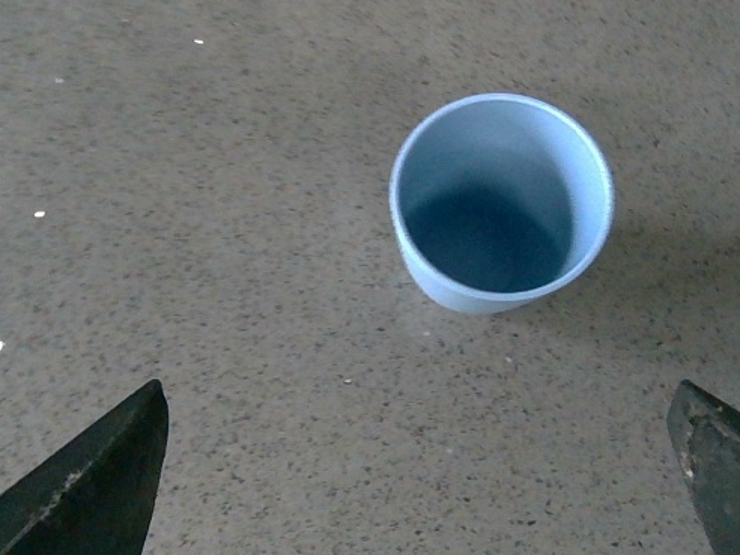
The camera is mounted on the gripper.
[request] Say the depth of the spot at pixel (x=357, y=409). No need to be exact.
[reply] 30 centimeters
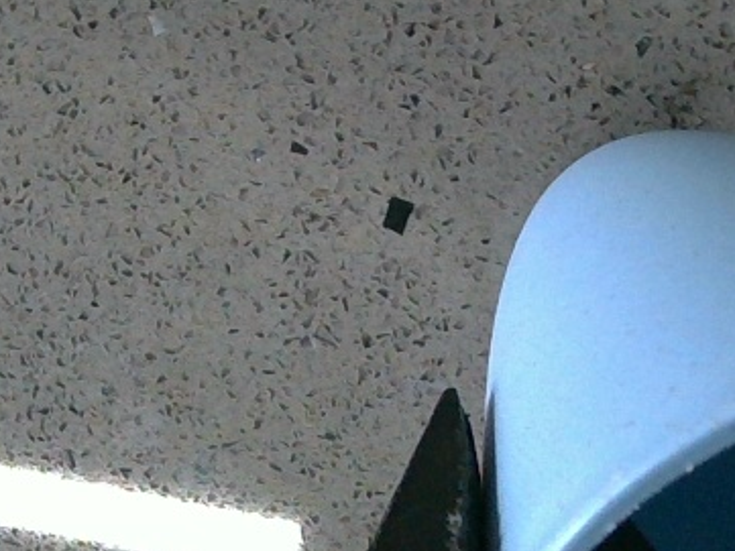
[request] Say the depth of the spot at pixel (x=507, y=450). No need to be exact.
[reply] 8 centimeters
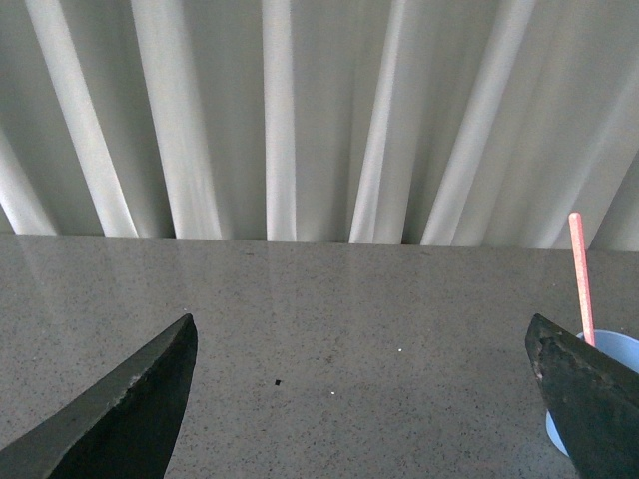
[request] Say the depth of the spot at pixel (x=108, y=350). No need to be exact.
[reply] 45 centimeters
